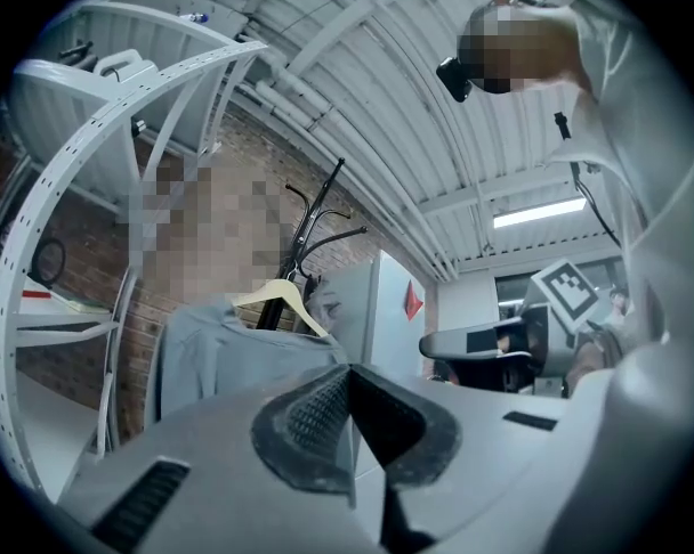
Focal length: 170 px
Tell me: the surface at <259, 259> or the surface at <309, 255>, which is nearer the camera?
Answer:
The surface at <259, 259>.
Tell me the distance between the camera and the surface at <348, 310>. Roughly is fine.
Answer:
0.7 m.
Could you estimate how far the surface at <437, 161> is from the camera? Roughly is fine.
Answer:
1.5 m.
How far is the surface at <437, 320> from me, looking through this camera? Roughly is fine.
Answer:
3.0 m.
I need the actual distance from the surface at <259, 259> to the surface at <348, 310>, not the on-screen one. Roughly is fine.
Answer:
0.6 m.
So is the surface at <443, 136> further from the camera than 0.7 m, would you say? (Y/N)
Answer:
Y.
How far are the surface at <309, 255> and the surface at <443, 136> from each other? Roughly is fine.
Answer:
1.6 m.
